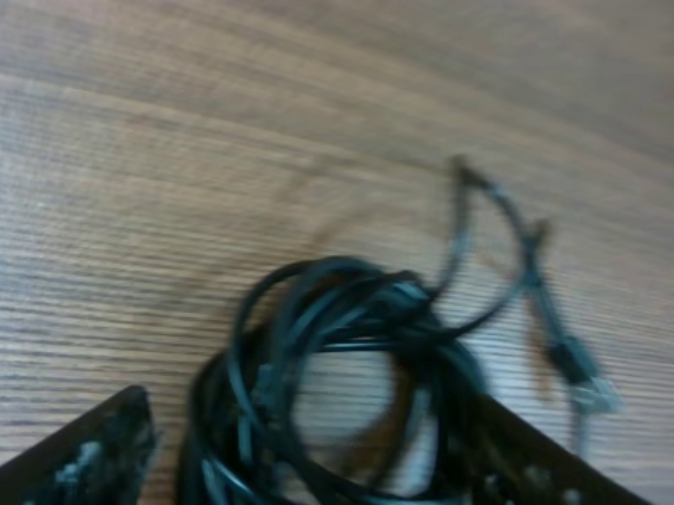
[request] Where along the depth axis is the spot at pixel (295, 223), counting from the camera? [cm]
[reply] around 14.6 cm
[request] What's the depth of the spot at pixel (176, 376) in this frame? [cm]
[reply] around 12.4 cm
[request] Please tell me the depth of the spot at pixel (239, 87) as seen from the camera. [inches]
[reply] around 5.7 in
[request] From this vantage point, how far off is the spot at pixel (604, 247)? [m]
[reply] around 0.211 m
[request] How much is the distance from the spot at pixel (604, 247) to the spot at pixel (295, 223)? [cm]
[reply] around 14.9 cm
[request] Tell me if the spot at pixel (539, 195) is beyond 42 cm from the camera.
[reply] no
